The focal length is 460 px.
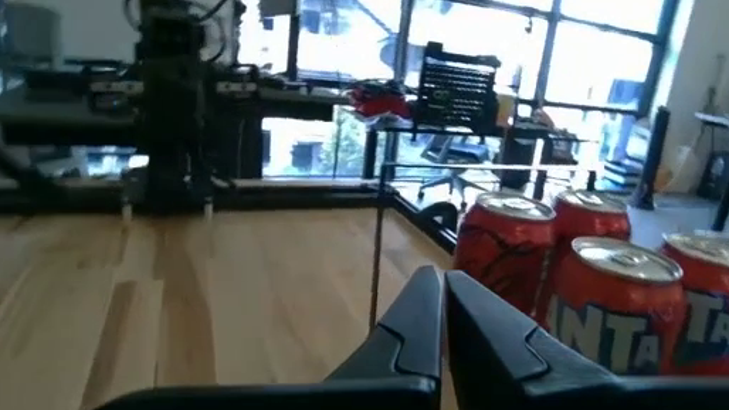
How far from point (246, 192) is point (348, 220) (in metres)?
0.176

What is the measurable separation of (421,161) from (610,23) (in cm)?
240.6

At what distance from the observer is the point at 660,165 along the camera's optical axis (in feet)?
14.999

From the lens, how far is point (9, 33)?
2.280 m

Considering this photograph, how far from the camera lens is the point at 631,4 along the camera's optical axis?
14.187 feet

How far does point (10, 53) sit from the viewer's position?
2.337m

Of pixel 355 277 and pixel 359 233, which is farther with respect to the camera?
pixel 359 233

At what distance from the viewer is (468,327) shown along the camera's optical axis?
76mm

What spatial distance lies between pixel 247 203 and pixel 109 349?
38.5 centimetres

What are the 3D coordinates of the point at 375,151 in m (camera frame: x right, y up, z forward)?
(0.075, 0.335, 2.890)

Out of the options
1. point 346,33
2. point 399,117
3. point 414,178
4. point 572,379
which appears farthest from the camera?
point 414,178

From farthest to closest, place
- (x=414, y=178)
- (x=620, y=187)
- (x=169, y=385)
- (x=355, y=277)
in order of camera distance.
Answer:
(x=620, y=187), (x=414, y=178), (x=355, y=277), (x=169, y=385)

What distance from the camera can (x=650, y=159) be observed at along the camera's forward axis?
4.285 meters

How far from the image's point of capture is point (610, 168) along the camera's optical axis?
15.152 feet

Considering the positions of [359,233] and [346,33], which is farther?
[346,33]

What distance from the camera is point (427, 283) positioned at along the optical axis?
0.092 metres

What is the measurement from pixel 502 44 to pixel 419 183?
147.1 centimetres

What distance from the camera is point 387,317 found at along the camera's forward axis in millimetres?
77

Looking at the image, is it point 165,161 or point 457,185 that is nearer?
point 165,161

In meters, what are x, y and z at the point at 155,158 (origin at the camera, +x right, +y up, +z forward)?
(-0.302, 0.068, 0.700)

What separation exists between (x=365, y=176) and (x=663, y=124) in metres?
3.249

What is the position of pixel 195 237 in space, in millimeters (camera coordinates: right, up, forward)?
(-223, -44, 635)

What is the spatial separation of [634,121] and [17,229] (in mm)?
5318
